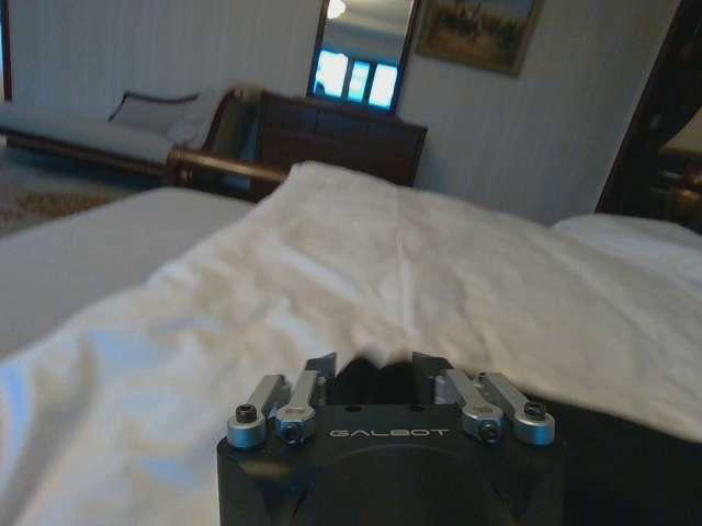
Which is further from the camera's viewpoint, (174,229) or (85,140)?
(85,140)

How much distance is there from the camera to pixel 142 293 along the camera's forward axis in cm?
40.9

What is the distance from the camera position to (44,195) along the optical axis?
101.45 inches

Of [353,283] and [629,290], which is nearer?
[353,283]

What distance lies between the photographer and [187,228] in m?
1.16

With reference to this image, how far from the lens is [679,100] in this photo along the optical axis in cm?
309.9

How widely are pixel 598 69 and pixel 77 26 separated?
3.98m

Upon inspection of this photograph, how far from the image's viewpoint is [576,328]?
594mm

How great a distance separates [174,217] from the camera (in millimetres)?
1240

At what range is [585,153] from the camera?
11.255 feet

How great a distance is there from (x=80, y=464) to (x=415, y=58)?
3.52 m

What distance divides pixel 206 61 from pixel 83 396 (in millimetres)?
3612

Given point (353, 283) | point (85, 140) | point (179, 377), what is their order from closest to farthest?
1. point (179, 377)
2. point (353, 283)
3. point (85, 140)

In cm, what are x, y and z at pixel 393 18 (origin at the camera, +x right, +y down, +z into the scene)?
(29.0, -183.7, 315.2)

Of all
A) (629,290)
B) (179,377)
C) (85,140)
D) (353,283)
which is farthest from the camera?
(85,140)

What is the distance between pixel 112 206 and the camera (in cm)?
122.2

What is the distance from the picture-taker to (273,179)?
1.64 metres

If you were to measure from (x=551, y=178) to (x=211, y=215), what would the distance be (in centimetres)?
303.1

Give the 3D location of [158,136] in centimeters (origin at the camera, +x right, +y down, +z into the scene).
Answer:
(-136.5, -92.6, 301.3)

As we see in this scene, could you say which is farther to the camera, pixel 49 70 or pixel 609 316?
pixel 49 70

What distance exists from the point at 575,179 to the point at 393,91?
163.3 centimetres

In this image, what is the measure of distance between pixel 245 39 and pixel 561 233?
284.6 centimetres

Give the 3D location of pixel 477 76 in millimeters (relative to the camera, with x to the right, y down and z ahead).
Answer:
(944, -1465, 3278)
